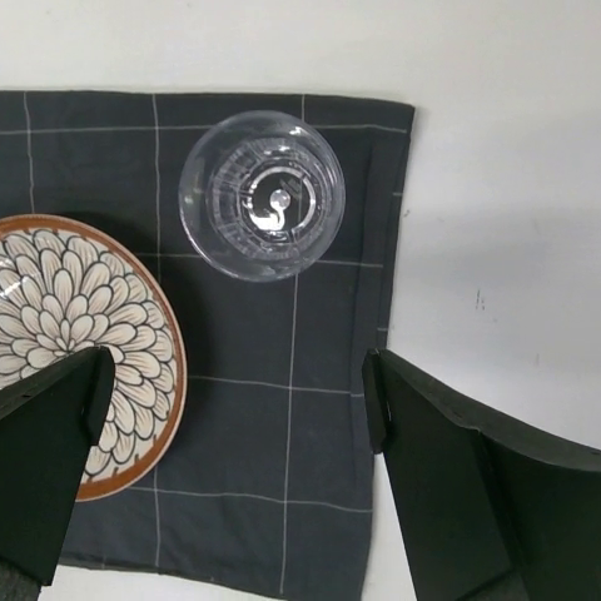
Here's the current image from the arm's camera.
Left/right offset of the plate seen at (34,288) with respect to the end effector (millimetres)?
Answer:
Left by 159 millimeters
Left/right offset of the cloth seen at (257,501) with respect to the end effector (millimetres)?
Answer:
Right by 7 millimeters
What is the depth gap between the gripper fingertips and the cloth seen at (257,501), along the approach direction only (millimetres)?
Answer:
36 millimeters
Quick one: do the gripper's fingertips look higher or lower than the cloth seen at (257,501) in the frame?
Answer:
Higher
